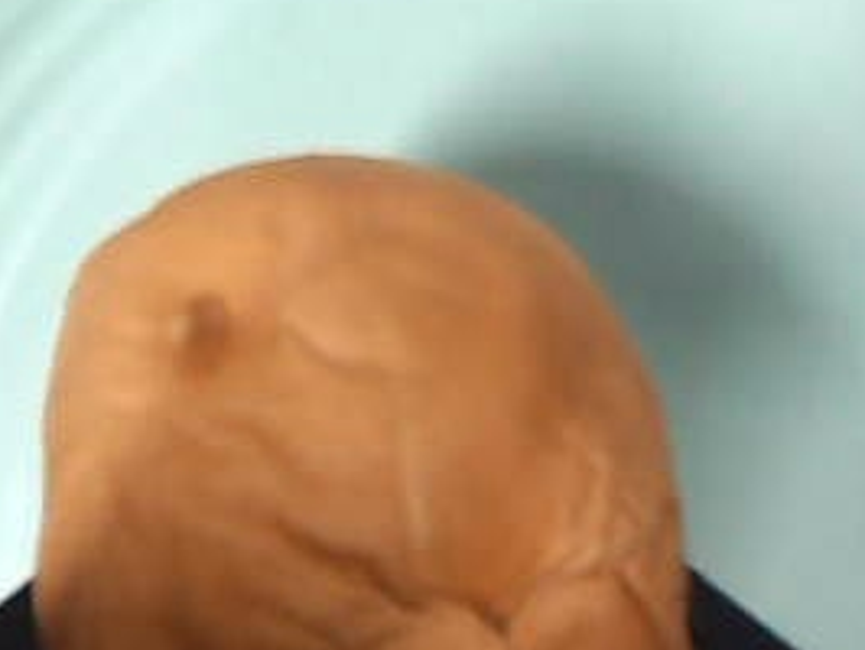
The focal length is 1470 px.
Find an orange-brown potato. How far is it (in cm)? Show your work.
Pixel: (369, 638)
Endpoints: (40, 599), (684, 599)
Span in the image = 684 - 40 = 644 px
True span ≈ 4.3 cm
Distance from the camera = focal length × true span / span in the image = 1470 × 4.3 / 644 = 9.8 cm
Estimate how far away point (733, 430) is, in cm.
15.8
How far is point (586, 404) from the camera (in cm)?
10.2
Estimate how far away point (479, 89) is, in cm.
16.6
